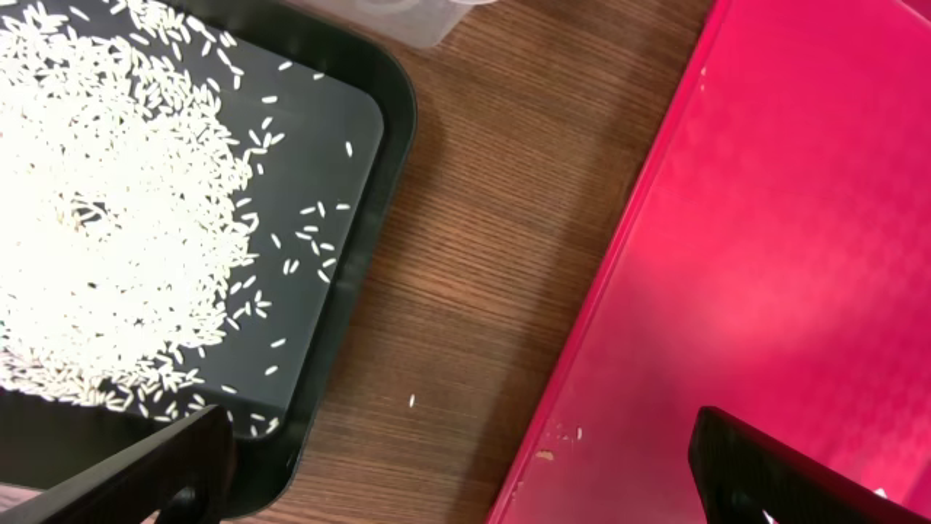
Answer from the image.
- end effector centering move for the shallow black rectangular tray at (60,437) (millimeters; use signs: + is right and down): (-162, 72)
- axial distance tip to the shallow black rectangular tray (millimeters): 66
